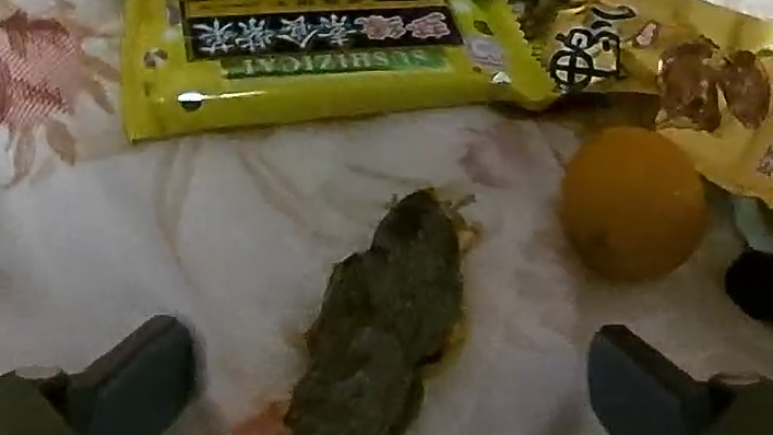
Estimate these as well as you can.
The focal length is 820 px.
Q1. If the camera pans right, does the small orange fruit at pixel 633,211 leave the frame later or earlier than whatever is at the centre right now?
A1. later

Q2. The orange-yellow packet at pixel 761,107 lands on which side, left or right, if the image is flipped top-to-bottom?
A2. right

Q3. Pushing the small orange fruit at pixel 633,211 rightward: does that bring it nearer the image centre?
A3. no

